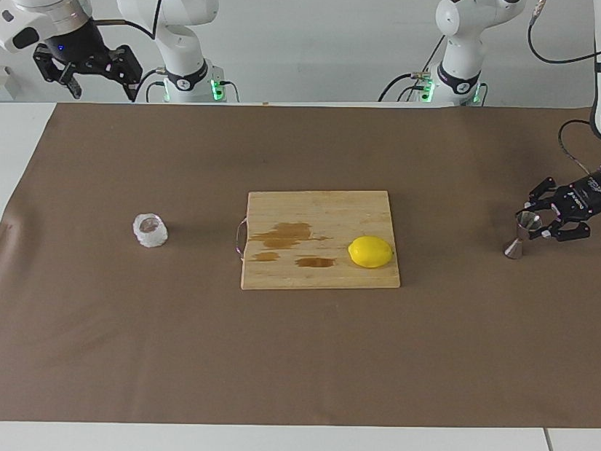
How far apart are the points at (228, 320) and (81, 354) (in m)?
0.277
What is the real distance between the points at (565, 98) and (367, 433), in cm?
189.5
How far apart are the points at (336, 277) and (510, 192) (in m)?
0.484
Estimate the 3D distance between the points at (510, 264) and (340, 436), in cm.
50.1
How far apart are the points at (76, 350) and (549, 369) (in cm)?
89.7
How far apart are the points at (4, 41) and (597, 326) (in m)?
1.110
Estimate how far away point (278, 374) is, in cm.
83.0
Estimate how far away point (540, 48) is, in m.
1.858
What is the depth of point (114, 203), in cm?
104.9
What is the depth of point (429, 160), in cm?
114.1
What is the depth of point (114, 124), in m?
1.202
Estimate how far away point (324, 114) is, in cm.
124.1
